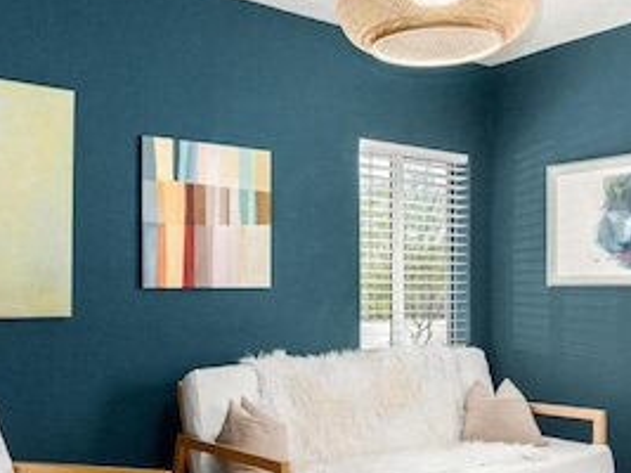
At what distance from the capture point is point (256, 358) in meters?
3.87

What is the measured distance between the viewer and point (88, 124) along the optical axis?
11.7 ft

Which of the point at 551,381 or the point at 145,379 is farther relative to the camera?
the point at 551,381

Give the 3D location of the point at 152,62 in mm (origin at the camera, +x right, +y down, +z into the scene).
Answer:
(-782, -824, 3787)

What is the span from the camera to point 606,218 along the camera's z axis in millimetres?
4464

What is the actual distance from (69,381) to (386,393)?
5.17ft

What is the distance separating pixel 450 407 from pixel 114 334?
1.82 meters

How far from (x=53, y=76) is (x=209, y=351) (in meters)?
1.48

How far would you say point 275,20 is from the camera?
4244mm

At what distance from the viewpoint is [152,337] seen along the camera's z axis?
12.2 feet

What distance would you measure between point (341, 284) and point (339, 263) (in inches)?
4.8

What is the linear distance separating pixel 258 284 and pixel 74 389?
108cm

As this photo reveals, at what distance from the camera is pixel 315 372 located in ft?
12.7

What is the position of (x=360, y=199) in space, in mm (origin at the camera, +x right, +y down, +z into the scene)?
(259, -206, 4561)

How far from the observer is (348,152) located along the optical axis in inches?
177

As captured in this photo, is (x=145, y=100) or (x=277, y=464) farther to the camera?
(x=145, y=100)

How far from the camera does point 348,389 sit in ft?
12.8

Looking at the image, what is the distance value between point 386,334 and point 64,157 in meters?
2.16

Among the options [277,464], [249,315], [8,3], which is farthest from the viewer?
[249,315]

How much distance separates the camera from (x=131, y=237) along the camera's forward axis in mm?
3669

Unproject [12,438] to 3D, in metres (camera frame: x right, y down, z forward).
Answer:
(-1.29, 0.86, 3.29)

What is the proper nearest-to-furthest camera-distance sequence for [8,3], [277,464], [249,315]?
[277,464] < [8,3] < [249,315]

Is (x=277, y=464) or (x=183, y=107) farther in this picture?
(x=183, y=107)
